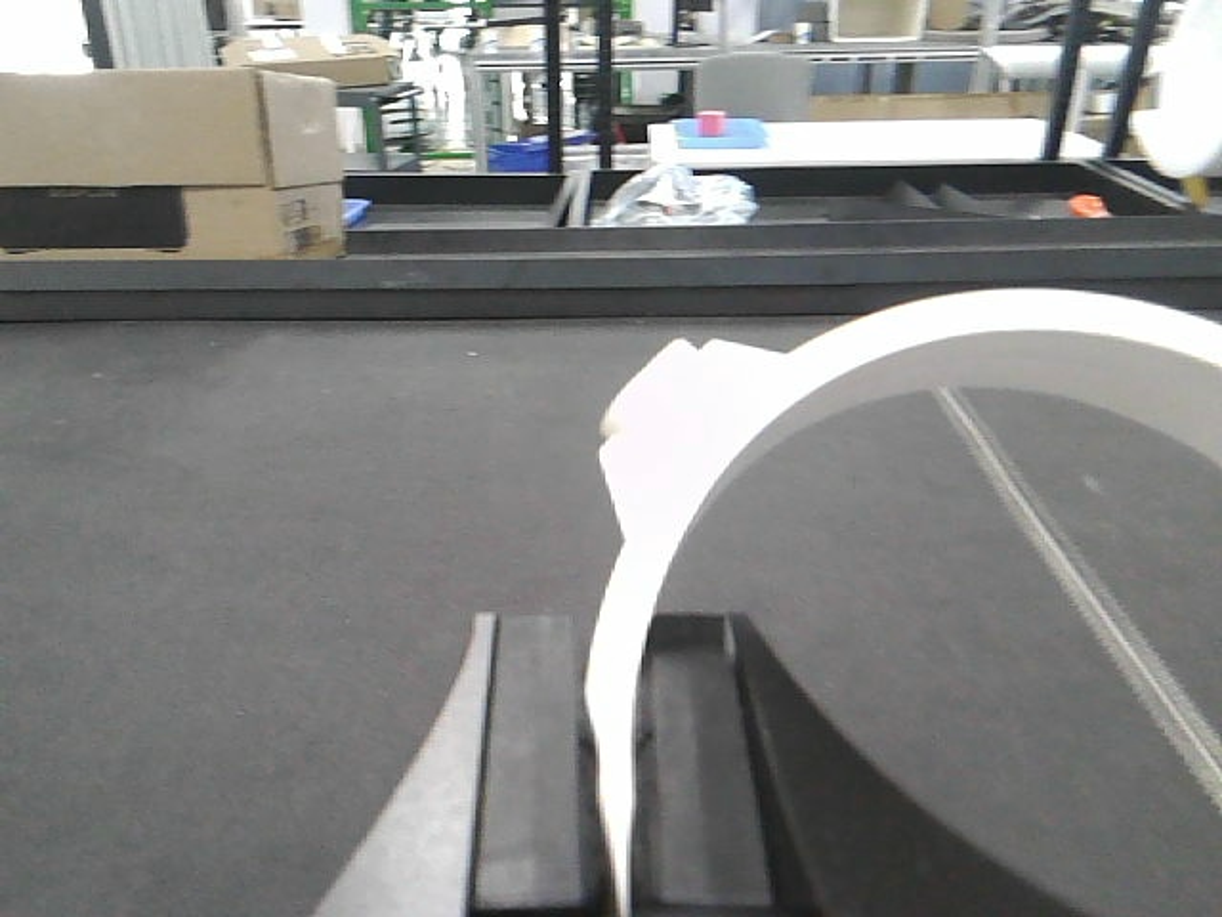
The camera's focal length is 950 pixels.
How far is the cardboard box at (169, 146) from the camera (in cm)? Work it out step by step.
True size ≈ 21.3 cm
Edges: (169, 71), (171, 257)
Size in the image = sqrt((171 - 169)^2 + (257 - 71)^2) = 186 px
Distance from the camera = focal length * true size / size in the image = 950 * 21.3 / 186 = 108.8 cm
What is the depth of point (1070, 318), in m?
0.149
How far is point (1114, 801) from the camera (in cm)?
47.8
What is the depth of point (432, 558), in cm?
69.1
